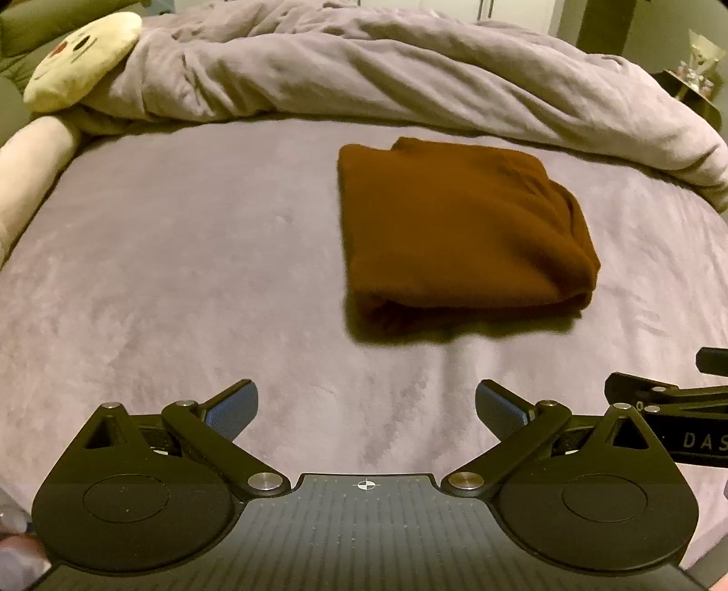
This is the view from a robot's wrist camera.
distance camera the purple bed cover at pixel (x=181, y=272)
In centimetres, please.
Somewhere near 29.5 centimetres.
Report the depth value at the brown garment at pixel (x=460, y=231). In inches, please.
Maybe 10.0 inches.
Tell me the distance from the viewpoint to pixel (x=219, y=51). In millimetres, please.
Estimated at 433 millimetres.
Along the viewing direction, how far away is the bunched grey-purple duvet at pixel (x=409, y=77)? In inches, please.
It's about 16.8 inches away.
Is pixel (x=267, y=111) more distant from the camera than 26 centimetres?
yep
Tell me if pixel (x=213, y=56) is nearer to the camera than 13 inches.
nope
